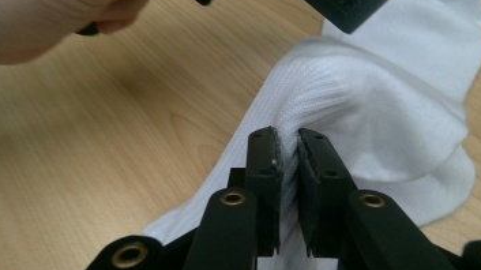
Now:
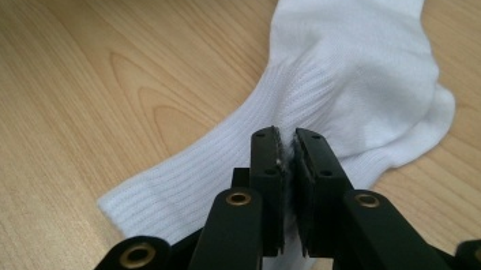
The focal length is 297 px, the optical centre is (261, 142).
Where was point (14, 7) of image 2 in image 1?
[89, 79]
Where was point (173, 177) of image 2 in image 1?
hidden
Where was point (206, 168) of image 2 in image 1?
hidden
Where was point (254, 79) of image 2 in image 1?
hidden
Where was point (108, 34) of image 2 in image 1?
[167, 96]
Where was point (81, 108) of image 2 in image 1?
[152, 168]
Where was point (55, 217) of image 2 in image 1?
hidden
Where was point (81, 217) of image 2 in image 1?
hidden
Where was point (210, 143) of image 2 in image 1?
hidden
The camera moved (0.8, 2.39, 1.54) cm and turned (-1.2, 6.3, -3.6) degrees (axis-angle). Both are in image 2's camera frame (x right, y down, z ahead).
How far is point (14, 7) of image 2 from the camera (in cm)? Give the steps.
In image 1: (89, 79)
Lens distortion: small
Without the rotation = (89, 79) rotated by (1.2, -6.3, 3.6) degrees = (46, 55)
Disparity in y = 55 − 7 = 48 px
Pixels from centre = 55 − 142 = -87 px
Depth = (focal length × move down − pixels from centre × move ahead) / disparity = (297 × 2.39 − (-87) × 1.54) / 48 = (709.83 − (-133.98)) / 48 = 843.81 / 48 = 17.6 cm
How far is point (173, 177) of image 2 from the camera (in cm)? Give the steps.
In image 1: hidden, so can't triangulate
Depth ≈ 10.8 cm
